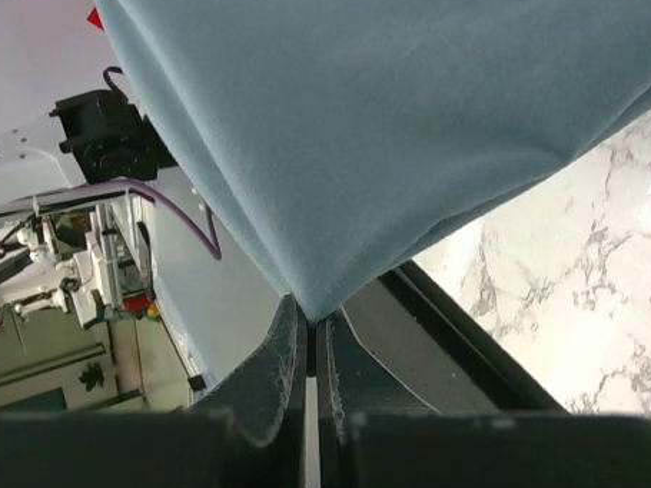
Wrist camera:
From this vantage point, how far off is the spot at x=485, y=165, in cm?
That's 15 cm.
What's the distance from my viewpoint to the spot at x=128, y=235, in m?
It's about 1.26 m away.
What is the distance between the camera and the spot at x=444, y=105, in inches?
Depth: 6 in.
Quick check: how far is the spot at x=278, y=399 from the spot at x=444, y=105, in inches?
4 in or so.
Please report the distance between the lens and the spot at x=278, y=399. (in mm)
It's 82 mm away.
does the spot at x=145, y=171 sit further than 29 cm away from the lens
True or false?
true
